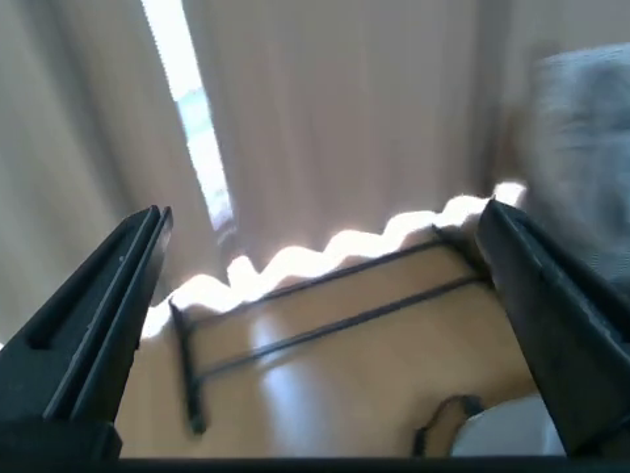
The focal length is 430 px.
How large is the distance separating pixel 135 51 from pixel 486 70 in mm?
807

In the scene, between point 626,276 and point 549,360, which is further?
point 626,276

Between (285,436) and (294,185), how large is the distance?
22.17 inches

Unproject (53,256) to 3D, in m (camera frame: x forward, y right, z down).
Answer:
(0.957, -0.602, 0.046)

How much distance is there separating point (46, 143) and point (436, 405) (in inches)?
36.49

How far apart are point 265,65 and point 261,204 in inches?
13.08

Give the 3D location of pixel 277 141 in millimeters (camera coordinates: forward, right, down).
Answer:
(995, -88, -221)

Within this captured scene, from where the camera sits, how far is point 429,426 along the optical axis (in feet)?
2.633

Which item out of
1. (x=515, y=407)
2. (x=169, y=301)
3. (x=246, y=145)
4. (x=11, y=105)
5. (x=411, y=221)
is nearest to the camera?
(x=515, y=407)

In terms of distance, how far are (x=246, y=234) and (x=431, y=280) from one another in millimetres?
479

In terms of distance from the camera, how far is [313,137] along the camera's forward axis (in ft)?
3.337

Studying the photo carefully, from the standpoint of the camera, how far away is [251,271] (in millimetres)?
1137

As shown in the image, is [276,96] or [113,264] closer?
[113,264]

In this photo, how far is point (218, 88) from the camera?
88.1 cm

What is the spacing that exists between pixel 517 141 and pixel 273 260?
74.3 cm

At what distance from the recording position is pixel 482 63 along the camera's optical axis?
3.485 feet

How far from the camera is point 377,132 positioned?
1.035m

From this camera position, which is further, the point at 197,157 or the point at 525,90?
the point at 525,90

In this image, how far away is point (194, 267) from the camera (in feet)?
3.692

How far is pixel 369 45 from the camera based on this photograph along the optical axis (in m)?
0.915

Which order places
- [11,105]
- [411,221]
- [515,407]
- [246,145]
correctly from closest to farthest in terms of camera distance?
[515,407] < [11,105] < [246,145] < [411,221]

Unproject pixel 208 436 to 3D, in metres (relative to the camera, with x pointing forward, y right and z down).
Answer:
(0.832, -0.210, 0.391)

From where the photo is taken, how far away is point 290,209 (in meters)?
1.115
